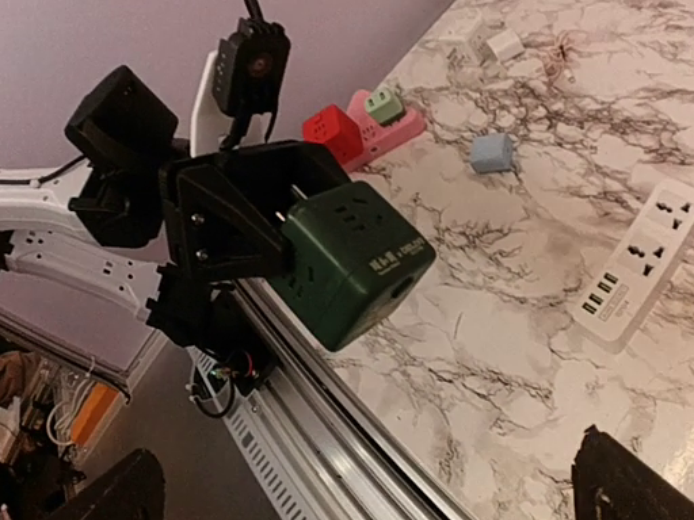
Point to the small blue adapter, then give the depth in centimetres. (491,152), 49.7 cm
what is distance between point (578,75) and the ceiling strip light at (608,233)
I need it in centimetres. I can't tell, because I don't see any ceiling strip light.
Guess how far the white power strip is from the lens. I need it in centimetres. 33.1 cm
Do you see a green plug anywhere? True or false? true
